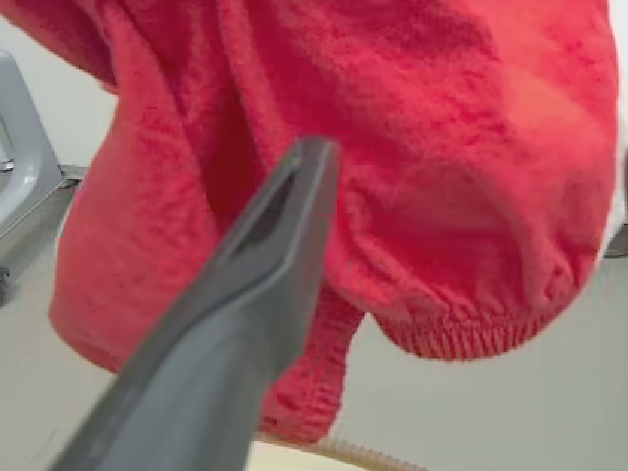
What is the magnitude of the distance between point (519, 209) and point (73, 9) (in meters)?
0.087

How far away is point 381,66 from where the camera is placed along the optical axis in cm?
12.7

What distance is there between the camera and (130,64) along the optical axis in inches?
5.45

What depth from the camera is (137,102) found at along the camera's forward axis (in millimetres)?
140

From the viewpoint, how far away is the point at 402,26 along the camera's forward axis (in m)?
0.125

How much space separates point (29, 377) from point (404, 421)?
0.393 m

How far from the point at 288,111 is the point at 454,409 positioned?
0.616m

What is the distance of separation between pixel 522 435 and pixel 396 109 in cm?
60.6

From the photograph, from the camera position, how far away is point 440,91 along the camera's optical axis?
125mm

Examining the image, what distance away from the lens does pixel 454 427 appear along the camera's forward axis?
69.3 centimetres

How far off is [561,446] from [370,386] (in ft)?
0.633

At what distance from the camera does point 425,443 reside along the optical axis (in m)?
0.685

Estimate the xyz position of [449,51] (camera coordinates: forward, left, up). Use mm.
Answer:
(124, -23, 32)

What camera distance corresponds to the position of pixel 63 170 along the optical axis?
1017mm

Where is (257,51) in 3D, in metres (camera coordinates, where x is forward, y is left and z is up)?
(0.136, 0.011, 0.034)

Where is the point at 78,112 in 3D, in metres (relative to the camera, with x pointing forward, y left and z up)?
(0.937, 0.275, 0.149)

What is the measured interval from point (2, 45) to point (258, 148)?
0.867m

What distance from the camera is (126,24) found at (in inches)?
5.37
